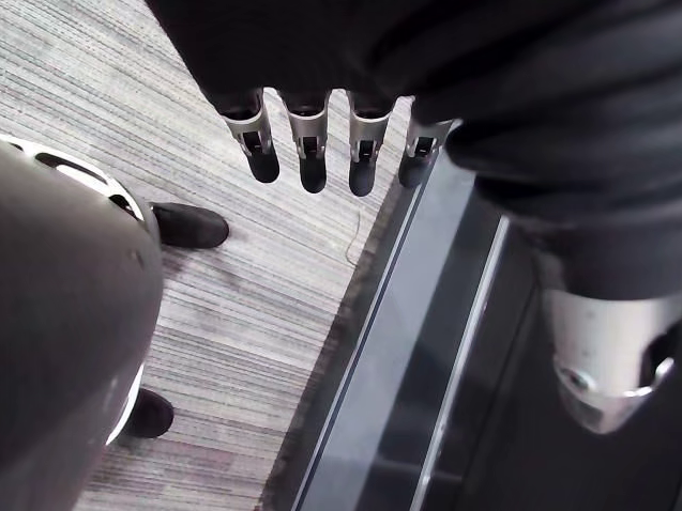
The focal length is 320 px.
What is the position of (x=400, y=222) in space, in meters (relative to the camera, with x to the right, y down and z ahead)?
(0.106, -0.057, 0.569)

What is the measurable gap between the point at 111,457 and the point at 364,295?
487 millimetres

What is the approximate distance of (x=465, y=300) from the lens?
60.6cm

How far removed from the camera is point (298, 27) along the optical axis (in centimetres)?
6.5

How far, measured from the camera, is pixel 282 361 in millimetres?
618

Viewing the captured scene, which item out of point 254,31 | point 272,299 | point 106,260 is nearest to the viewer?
point 254,31

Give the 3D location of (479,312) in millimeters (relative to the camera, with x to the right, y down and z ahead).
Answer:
(268, 111, 619)

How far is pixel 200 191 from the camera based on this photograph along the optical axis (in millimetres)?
555

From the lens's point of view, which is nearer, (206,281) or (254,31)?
(254,31)

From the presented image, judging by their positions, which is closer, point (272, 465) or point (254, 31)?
point (254, 31)

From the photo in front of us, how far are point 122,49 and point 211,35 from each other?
59.2 cm

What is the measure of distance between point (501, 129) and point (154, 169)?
578 millimetres

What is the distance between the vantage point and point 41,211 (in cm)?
12.5

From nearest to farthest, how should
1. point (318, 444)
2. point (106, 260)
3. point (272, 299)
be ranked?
point (106, 260)
point (318, 444)
point (272, 299)

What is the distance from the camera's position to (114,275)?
15.0 centimetres

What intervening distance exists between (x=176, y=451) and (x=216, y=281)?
294 mm

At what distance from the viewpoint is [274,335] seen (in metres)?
0.610

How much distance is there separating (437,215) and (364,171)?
1.436 ft

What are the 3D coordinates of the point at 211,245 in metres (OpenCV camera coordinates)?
(-0.210, -0.016, 0.543)

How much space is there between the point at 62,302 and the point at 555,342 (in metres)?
0.154

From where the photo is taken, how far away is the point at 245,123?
0.126 metres

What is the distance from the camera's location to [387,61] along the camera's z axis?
0.067 meters

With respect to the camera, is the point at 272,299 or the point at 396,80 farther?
the point at 272,299
